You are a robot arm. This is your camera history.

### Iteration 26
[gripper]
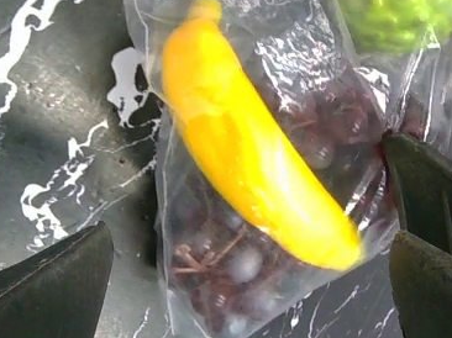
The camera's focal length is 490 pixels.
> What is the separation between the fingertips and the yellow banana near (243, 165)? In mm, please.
55 mm

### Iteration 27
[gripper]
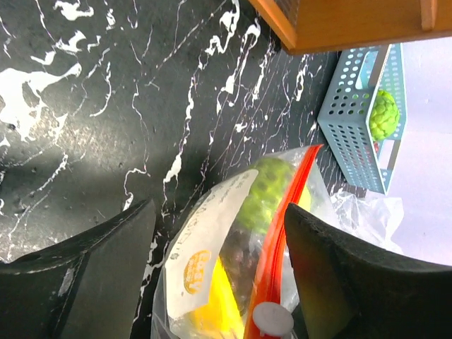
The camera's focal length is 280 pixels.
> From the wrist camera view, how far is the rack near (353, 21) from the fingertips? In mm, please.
269 mm
